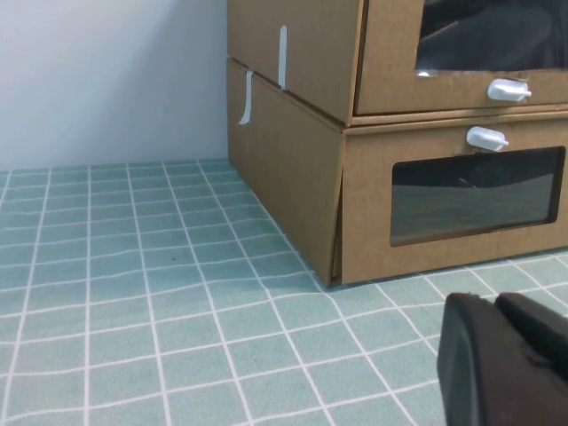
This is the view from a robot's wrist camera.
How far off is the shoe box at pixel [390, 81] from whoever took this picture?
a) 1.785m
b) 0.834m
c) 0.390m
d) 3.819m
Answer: c) 0.390m
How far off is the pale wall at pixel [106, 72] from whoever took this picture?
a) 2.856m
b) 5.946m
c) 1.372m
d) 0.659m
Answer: d) 0.659m
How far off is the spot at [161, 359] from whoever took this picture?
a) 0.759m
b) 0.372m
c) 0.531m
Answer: b) 0.372m
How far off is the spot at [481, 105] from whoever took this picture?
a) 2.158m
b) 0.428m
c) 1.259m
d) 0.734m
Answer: b) 0.428m
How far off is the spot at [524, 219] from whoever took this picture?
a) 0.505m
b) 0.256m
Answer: a) 0.505m
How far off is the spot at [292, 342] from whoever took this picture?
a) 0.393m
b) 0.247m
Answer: a) 0.393m
